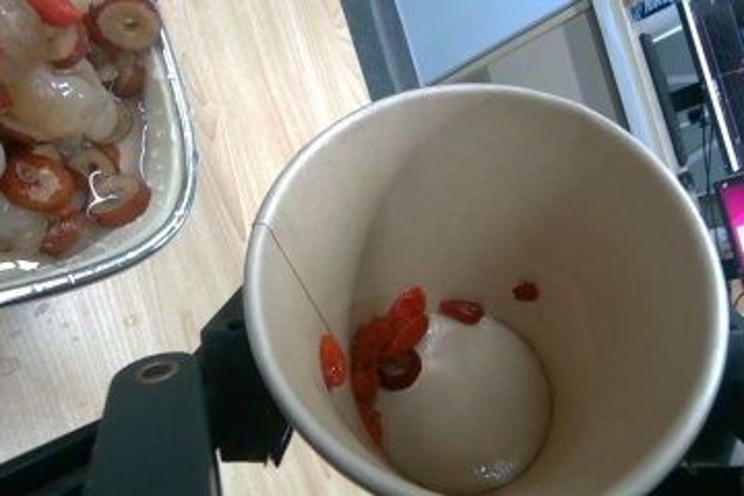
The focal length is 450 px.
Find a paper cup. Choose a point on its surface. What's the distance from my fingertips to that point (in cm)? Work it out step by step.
Where the fingertips would meet: at (456, 274), depth ≈ 11.2 cm
Paper cup: at (480, 280), depth ≈ 13.7 cm
Forward = object depth − fingertip depth = 13.7 − 11.2 = 2.5 cm
Right of the fingertips ≈ 0.9 cm
Down from the fingertips ≈ 0.3 cm
Total distance = √(forward² + right² + down²) = √(2.5² + 0.9² + 0.3²) = 2.7 cm
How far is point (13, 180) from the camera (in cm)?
11.3
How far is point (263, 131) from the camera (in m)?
0.339
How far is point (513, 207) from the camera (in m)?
0.110
